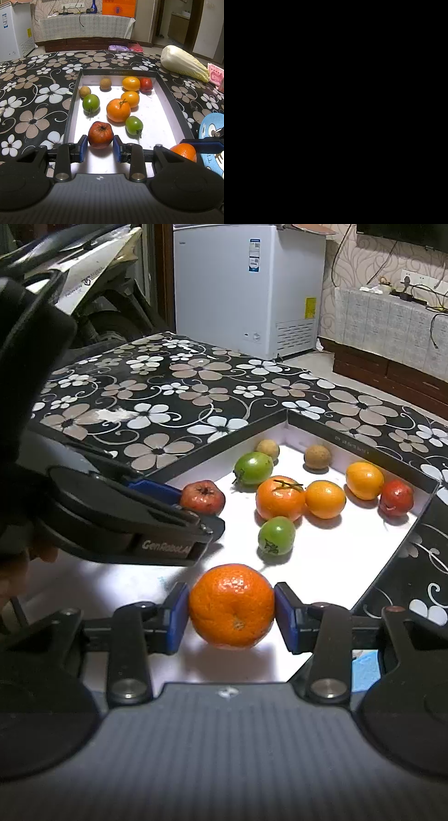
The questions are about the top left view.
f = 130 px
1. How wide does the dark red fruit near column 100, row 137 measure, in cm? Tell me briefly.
3.1 centimetres
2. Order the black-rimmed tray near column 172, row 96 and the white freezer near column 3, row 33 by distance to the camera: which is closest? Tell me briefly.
Going with the black-rimmed tray.
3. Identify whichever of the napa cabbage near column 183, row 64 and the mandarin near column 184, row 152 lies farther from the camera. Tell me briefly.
That would be the napa cabbage.
